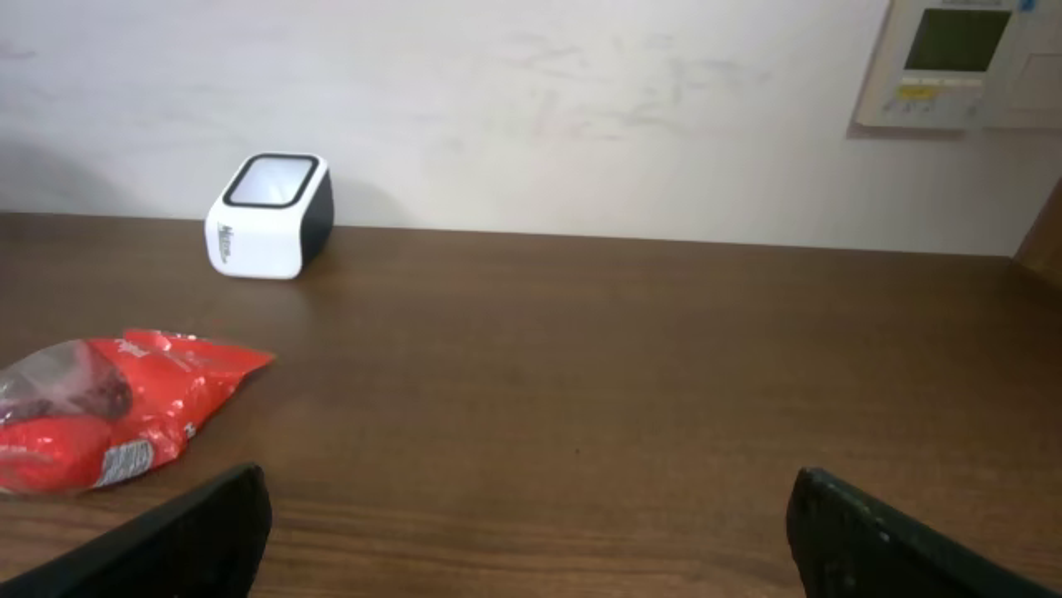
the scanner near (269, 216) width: 11.5 centimetres
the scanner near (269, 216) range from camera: 48.9 centimetres
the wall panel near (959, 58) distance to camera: 54.5 centimetres
